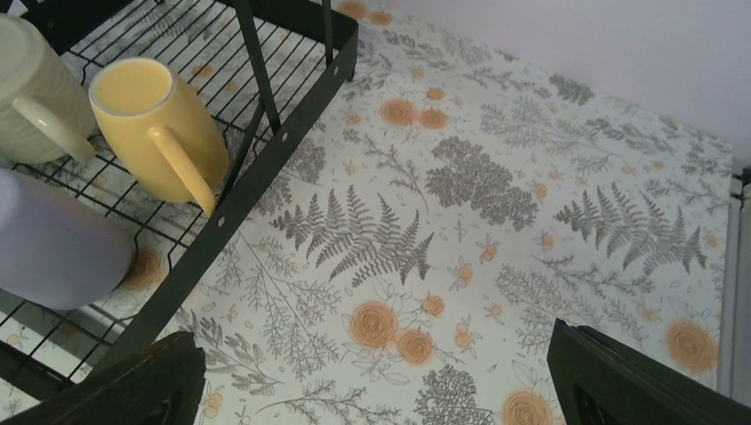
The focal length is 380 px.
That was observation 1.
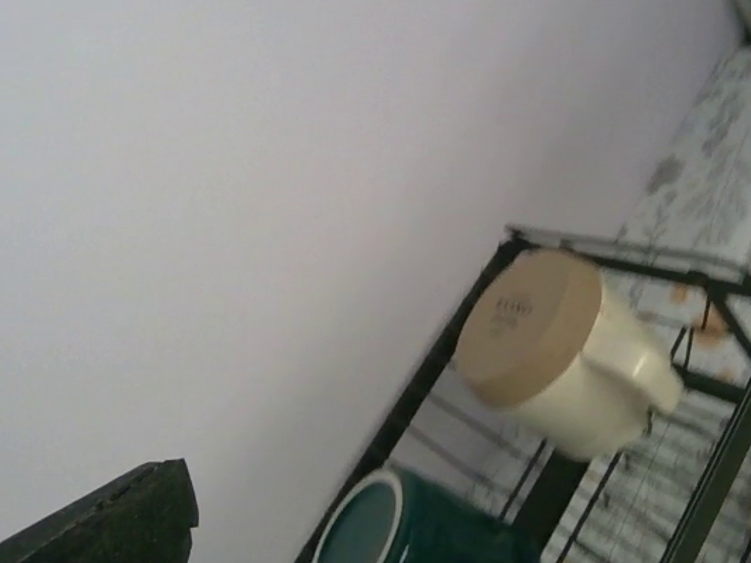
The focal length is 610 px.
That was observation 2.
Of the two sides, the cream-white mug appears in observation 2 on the right.
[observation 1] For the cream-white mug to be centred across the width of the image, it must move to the right.
